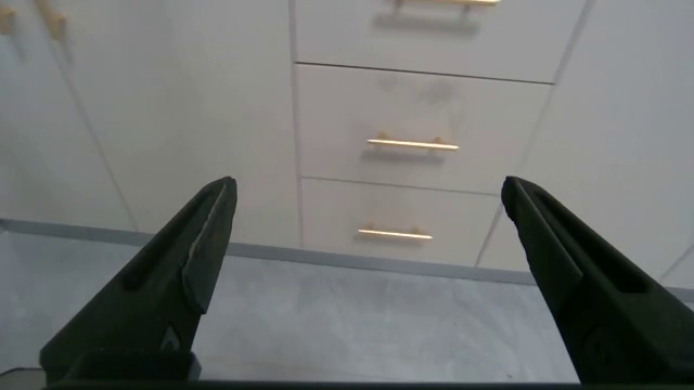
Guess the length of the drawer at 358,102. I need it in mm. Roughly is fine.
approx. 391 millimeters
